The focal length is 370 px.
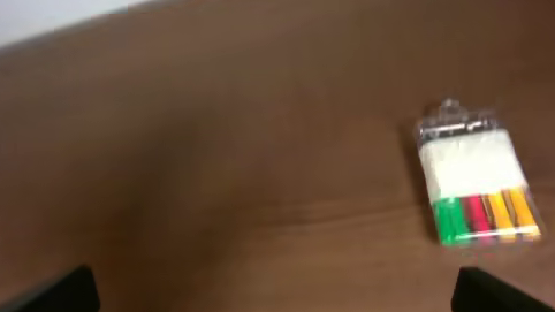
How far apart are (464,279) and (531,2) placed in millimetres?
427

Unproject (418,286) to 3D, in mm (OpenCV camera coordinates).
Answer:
(107, 99, 288)

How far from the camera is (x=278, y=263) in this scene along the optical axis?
1.065 feet

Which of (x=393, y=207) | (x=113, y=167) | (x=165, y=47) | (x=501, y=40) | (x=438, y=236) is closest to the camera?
(x=438, y=236)

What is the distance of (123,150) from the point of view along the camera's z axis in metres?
0.439

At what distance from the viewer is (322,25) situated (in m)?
0.459

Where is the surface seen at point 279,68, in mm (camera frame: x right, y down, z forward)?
(2, -104, 442)

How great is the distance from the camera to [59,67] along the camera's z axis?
565mm

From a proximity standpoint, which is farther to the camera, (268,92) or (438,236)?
(268,92)

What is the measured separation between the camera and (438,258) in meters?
0.294

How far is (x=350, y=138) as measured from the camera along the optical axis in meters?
0.369

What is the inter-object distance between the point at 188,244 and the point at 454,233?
0.230m

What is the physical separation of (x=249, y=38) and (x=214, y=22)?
2.85 inches

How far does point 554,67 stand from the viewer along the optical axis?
13.81 inches

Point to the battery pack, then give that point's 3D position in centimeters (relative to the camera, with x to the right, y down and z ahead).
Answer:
(473, 184), at (14.9, 2.2, 28.5)

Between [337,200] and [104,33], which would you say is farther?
[104,33]

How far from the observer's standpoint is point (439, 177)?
295mm

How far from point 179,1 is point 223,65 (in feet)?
0.599
